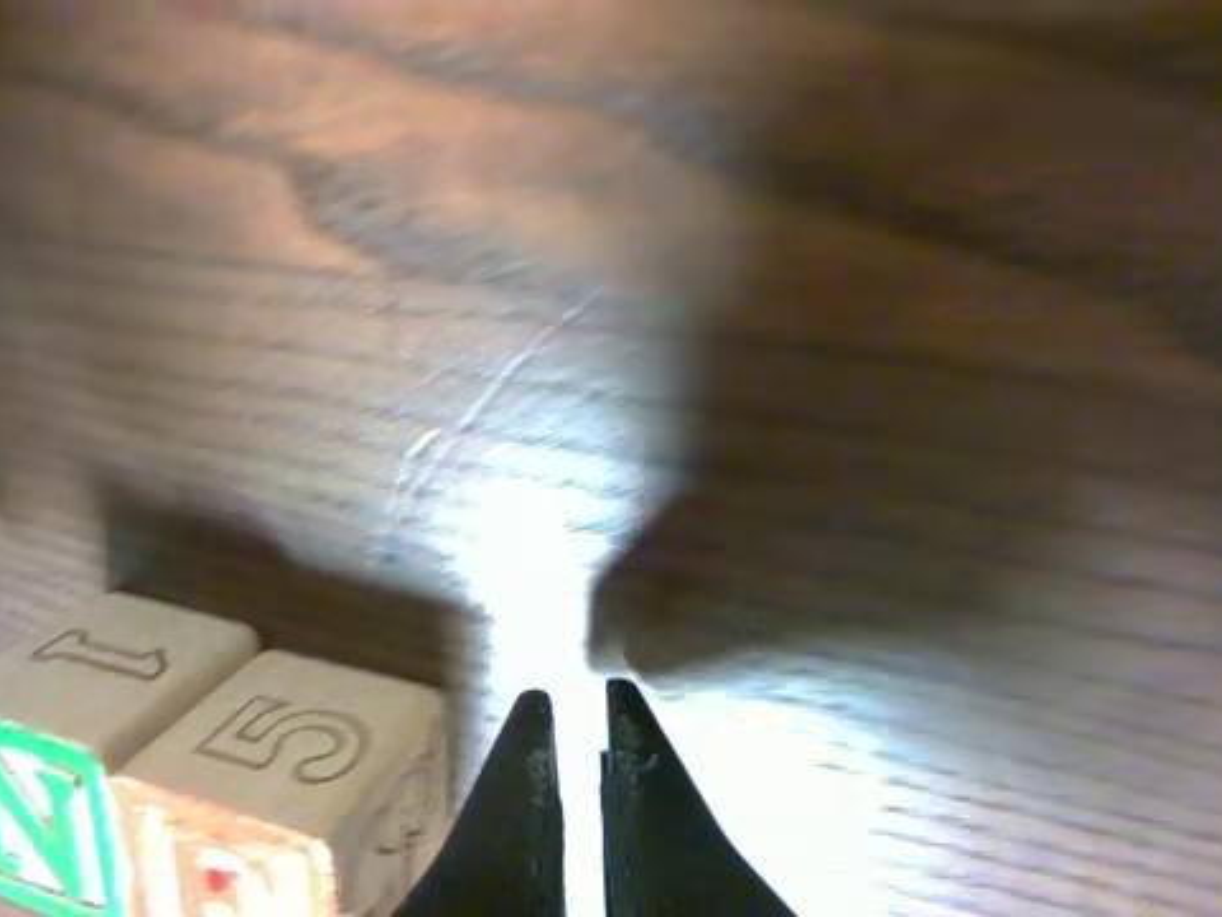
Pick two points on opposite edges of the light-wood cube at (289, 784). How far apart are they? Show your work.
Actual size ≈ 4.1 cm
Endpoints: (115, 784), (446, 784)
Size in the image = 446 - 115 = 331 px
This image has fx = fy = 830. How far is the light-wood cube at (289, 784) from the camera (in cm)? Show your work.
Depth = focal length × actual size / size in the image = 830 × 4.1 / 331 = 10.3 cm
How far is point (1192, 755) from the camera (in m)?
0.09
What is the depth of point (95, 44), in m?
0.10
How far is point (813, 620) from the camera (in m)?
0.10
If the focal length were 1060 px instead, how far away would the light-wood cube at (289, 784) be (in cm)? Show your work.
Depth = focal length × actual size / size in the image = 1060 × 4.1 / 331 = 13.1 cm
